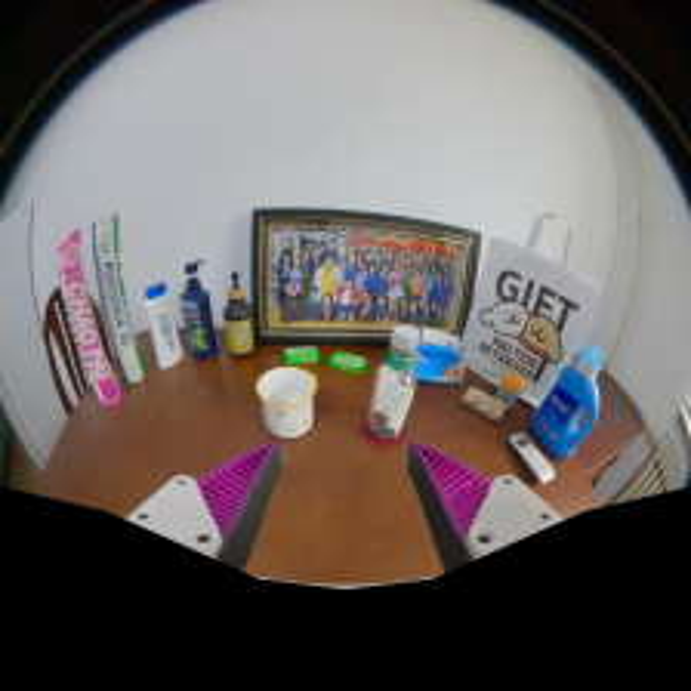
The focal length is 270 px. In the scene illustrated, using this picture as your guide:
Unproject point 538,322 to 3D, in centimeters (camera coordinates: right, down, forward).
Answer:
(42.8, -4.9, 49.1)

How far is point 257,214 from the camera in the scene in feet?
1.817

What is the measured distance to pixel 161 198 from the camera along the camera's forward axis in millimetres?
524

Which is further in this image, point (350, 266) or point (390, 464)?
point (350, 266)

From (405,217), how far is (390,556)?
686mm

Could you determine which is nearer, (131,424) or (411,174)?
(131,424)

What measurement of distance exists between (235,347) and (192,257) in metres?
0.297

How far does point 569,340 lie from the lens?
0.434 meters

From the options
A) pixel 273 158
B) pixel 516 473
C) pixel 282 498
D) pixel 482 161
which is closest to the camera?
pixel 282 498

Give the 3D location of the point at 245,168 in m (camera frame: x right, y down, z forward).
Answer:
(-0.259, -0.447, 0.539)

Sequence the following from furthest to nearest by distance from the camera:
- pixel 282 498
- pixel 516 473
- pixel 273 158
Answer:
pixel 273 158
pixel 516 473
pixel 282 498

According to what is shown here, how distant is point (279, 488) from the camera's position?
352 millimetres

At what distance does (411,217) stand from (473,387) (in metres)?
0.468

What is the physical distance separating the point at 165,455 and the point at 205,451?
8.0 centimetres

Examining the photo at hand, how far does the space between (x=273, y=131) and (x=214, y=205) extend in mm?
249

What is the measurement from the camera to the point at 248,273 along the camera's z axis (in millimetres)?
685

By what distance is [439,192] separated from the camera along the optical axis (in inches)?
24.78

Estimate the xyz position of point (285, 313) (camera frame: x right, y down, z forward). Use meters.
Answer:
(-0.158, -0.079, 0.674)

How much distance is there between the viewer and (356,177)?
1.948 feet

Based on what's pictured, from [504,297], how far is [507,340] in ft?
0.341

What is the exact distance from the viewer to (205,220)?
0.590 m

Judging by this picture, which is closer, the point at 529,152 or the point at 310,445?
the point at 310,445

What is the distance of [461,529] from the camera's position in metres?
0.067
